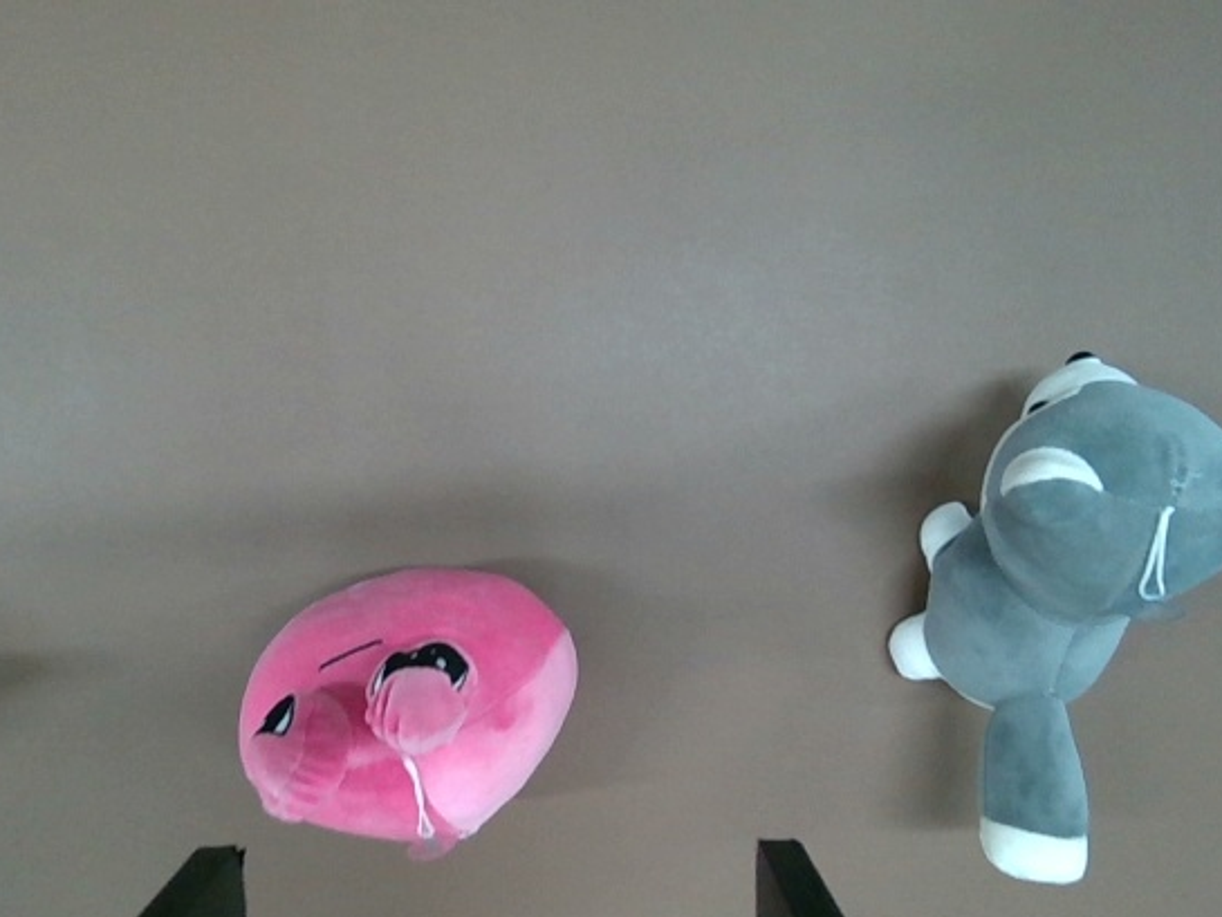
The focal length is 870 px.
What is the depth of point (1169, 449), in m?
0.38
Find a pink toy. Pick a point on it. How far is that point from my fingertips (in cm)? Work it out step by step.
Where the fingertips would meet: pixel (502, 857), depth ≈ 16.4 cm
Pink toy: pixel (406, 705), depth ≈ 36.7 cm
Forward = object depth - fingertip depth = 36.7 - 16.4 = 20.3 cm
Right of the fingertips ≈ -5.4 cm
Down from the fingertips ≈ 0.9 cm
Total distance = √(forward² + right² + down²) = √(20.3² + (-5.4)² + 0.9²) = 21.0 cm
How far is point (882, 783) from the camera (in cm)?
56.5
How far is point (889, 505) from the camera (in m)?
0.54
